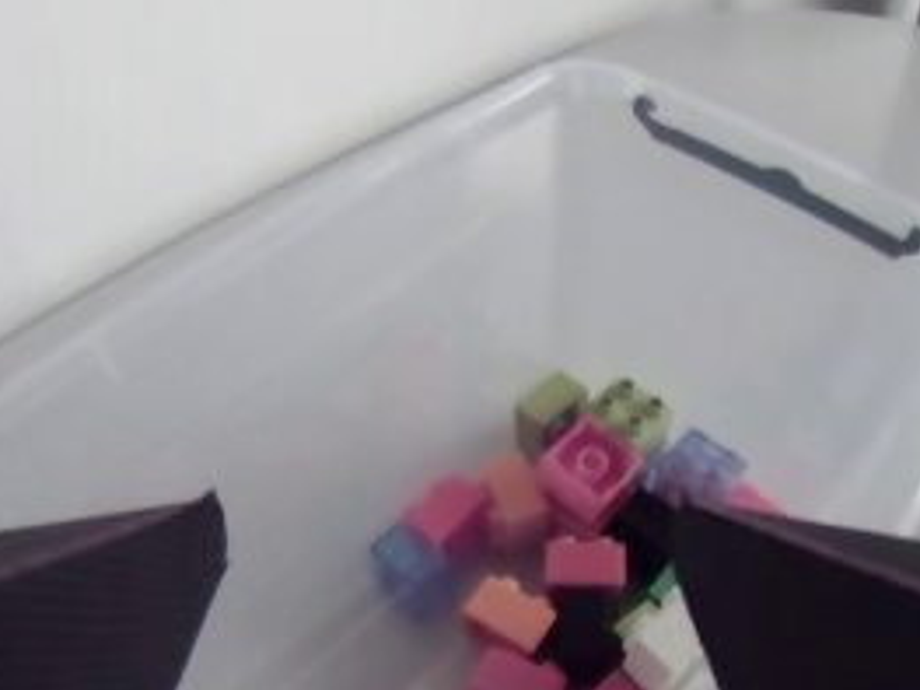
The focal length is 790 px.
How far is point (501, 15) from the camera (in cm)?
62.6
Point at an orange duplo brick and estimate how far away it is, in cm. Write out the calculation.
Pixel: (515, 492)
Edge pixels: (504, 458), (526, 546)
Apparent span = √((526 − 504)² + (546 − 458)²) = 91 px
True span ≈ 3.9 cm
Depth = focal length × true span ÷ apparent span = 790 × 3.9 ÷ 91 = 33.9 cm
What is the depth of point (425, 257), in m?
0.28
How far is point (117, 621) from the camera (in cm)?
7.5
